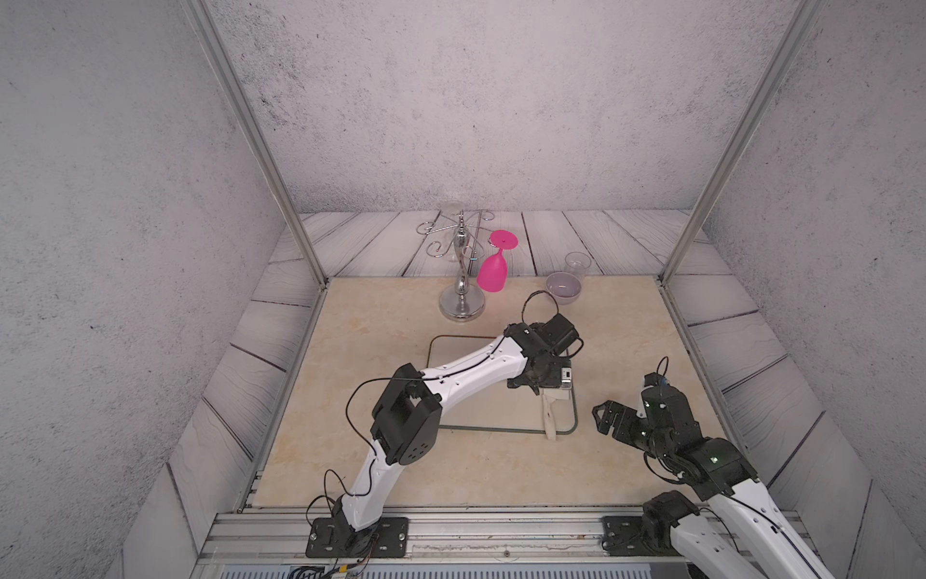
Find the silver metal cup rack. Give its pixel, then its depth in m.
(463, 301), 1.152 m
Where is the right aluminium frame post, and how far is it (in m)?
(753, 131), 0.877 m
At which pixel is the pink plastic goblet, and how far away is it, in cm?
(492, 276), 103.5 cm
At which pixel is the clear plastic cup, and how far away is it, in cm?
(578, 262), 121.7 cm
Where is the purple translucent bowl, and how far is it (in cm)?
(562, 287), 116.7 cm
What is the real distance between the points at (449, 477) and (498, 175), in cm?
77.5
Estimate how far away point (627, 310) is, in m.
1.16
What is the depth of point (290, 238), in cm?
109.4
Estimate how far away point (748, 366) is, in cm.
90.9
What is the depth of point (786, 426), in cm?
80.5
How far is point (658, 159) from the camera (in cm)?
96.5
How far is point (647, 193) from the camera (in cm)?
103.8
